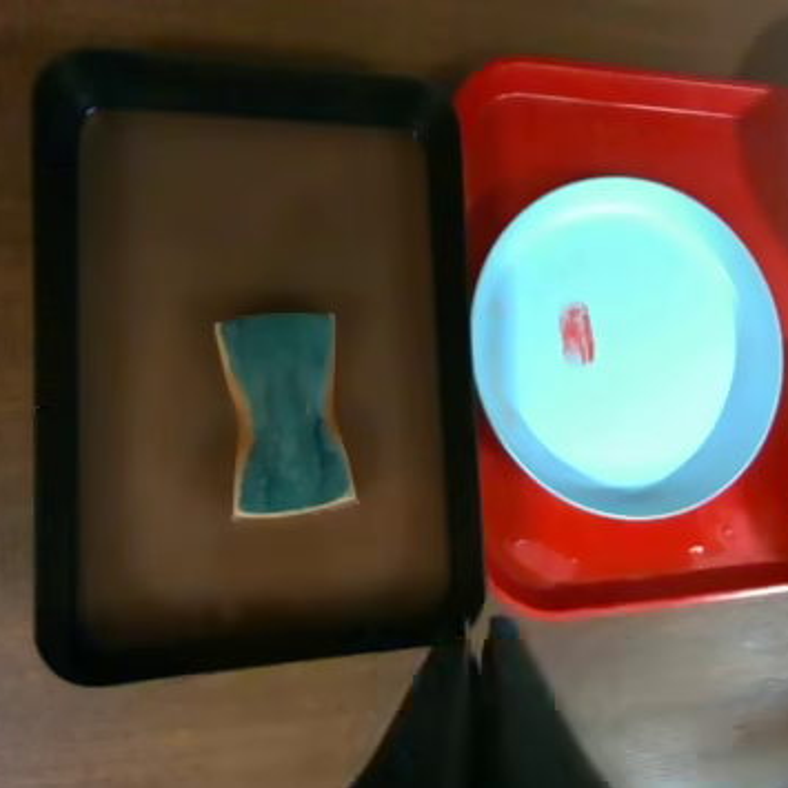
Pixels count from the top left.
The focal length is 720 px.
The width across the tray at (196, 229) works out to 19 centimeters.
The camera's distance to the sponge comes out to 32 centimeters.
The tray at (196, 229) and the white plate at (624, 322) differ in depth, and the closer of them is the tray.
Tip to tip, the tray at (196, 229) measures about 28 centimeters.
